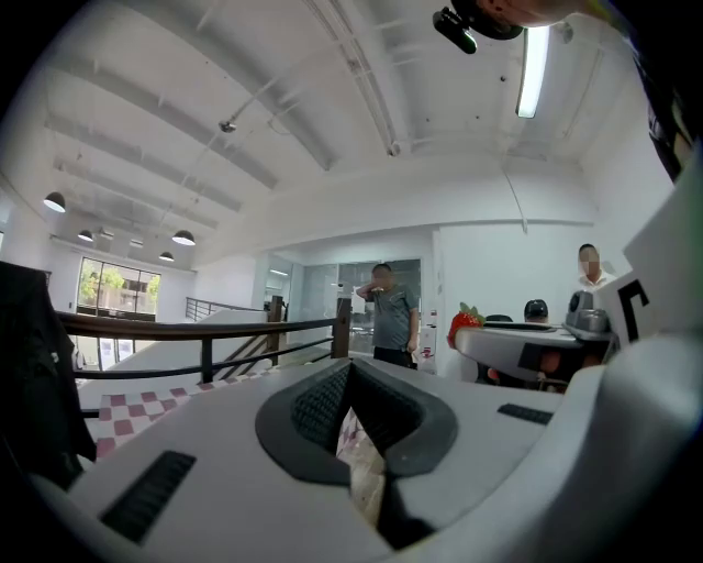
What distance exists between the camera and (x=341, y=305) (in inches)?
82.10

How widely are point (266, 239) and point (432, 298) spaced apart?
11.917 feet

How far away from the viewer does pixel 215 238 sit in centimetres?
434.0

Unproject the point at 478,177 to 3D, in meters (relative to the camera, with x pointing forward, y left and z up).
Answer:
(1.590, -1.634, 1.305)

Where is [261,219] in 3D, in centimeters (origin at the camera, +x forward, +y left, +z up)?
(327.1, 192.2, 133.6)

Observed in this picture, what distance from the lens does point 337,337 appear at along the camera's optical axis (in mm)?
1948

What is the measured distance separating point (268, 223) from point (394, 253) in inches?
112.46

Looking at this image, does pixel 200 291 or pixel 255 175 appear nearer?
pixel 255 175

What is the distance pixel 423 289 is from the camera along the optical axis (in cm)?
342.8

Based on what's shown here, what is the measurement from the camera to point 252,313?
2428 mm

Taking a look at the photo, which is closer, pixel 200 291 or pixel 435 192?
pixel 435 192

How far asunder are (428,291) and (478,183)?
2.312 metres

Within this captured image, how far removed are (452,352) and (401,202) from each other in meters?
1.864

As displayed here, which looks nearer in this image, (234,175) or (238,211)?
(234,175)

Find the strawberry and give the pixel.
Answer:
(465, 324)

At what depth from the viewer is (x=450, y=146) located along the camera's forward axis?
1.758 meters

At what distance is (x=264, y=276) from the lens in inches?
143.54

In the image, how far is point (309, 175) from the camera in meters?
2.936
